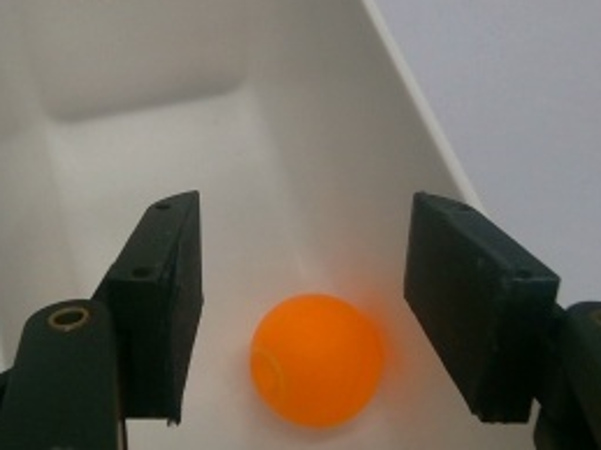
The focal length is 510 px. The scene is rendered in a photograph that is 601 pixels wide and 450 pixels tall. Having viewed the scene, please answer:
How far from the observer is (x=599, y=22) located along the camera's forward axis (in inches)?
11.30

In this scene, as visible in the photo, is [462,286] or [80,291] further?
[80,291]

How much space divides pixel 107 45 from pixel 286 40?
2.61 inches

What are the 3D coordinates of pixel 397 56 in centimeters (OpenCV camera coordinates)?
(2.2, -3.8, 11.7)

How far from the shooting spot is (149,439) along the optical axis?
0.167 metres

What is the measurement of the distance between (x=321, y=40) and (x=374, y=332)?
0.094 m

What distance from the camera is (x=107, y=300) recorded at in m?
0.072

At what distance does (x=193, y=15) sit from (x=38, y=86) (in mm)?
64

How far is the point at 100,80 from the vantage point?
0.626 feet

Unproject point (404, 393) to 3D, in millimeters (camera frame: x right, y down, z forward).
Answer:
(33, 54, 165)

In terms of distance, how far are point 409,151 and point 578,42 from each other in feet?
0.698

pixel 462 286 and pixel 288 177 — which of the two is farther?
pixel 288 177

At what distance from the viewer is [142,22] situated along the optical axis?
0.178 metres

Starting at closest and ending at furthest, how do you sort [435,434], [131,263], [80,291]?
1. [131,263]
2. [435,434]
3. [80,291]

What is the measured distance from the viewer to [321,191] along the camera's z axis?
18.6 centimetres

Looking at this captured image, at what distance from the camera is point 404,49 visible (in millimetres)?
259

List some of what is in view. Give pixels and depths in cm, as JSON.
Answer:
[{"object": "orange ball", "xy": [316, 358], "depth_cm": 16.0}, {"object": "white bin", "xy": [367, 124], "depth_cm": 13.9}]

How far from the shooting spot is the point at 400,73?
0.116 metres
